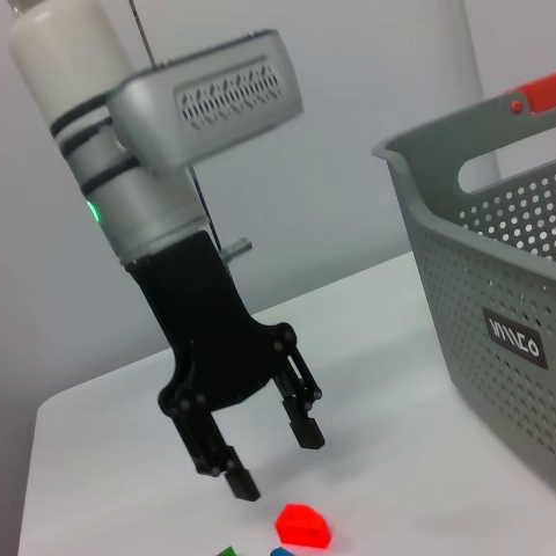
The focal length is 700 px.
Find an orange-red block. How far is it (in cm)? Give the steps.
Position in the image: (304, 525)
Endpoints: (276, 521), (329, 529)
Span in pixels = sqrt((329 - 276)**2 + (529 - 521)**2) = 54 px
True span ~ 3.4 cm
Distance = focal length * true span / span in pixels = 700 * 3.4 / 54 = 44.1 cm
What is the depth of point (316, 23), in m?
0.790
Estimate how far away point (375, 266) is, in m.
0.848
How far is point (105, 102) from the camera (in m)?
0.368
